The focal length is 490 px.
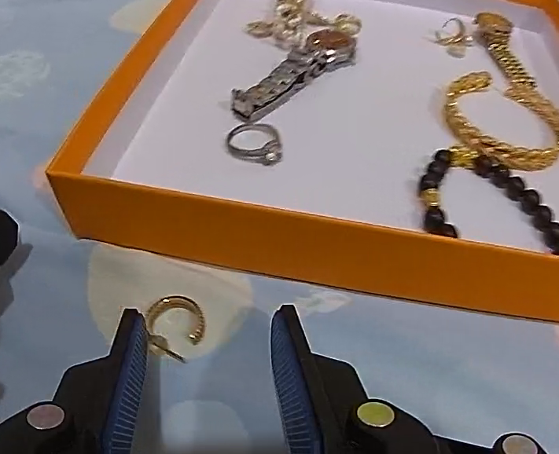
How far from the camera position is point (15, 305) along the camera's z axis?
13.7 centimetres

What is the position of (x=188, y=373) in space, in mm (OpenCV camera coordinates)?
(-24, 40, 128)

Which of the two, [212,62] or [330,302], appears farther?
[212,62]

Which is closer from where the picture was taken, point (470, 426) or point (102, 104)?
point (470, 426)

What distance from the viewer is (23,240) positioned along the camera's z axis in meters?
0.154

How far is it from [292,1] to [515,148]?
142 mm

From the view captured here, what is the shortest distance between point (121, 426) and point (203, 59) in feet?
0.601

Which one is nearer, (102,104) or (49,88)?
(102,104)

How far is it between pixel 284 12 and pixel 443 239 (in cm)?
17.3

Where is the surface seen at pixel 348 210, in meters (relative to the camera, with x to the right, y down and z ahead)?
(0.024, -0.005, 0.168)

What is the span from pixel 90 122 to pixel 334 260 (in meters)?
0.091

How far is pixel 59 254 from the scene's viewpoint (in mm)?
151

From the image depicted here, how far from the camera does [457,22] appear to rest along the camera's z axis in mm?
250

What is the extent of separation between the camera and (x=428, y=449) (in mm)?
71

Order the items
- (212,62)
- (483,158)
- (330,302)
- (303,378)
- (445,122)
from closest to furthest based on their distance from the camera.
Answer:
(303,378), (330,302), (483,158), (445,122), (212,62)

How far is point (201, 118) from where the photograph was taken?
19.6 centimetres

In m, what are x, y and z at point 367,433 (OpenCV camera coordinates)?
(0.016, 0.034, 0.076)

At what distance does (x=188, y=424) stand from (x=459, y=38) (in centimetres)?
23.2

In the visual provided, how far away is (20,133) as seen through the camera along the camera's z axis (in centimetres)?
18.9

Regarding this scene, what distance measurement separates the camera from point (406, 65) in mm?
223

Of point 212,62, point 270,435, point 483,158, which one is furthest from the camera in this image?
point 212,62

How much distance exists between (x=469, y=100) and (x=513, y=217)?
0.068 m

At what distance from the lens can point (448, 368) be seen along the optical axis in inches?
5.13
